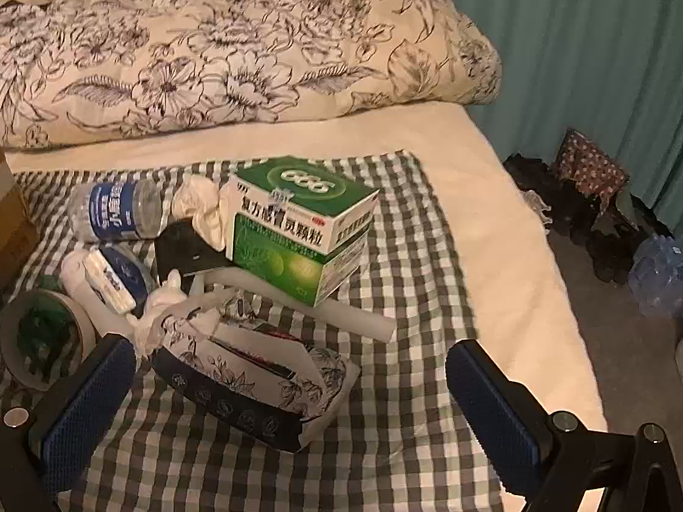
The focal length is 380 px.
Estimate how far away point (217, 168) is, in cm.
44.0
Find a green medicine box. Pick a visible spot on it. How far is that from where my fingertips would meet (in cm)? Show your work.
Where the fingertips would meet: at (295, 334), depth ~ 12.9 cm
Green medicine box: at (297, 227), depth ~ 25.6 cm
Forward = object depth - fingertip depth = 25.6 - 12.9 = 12.7 cm
Right of the fingertips ~ 0.3 cm
Down from the fingertips ~ -3.9 cm
Total distance = sqrt(forward**2 + right**2 + down**2) = sqrt(12.7**2 + 0.3**2 + (-3.9)**2) = 13.3 cm
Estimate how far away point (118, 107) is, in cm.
47.8
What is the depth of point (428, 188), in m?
0.387
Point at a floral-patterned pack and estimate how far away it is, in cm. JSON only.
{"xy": [257, 378], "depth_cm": 20.4}
